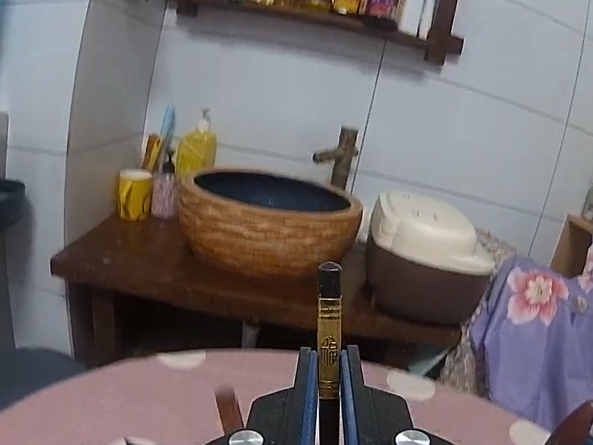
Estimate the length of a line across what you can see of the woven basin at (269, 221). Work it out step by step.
Physical size ≈ 34.0 cm
Edges: (178, 207), (352, 243)
Size in the image = √((352 − 178)² + (243 − 207)²) = 178 px
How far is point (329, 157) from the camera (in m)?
0.976
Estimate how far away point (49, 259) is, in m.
0.738
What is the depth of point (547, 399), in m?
0.725
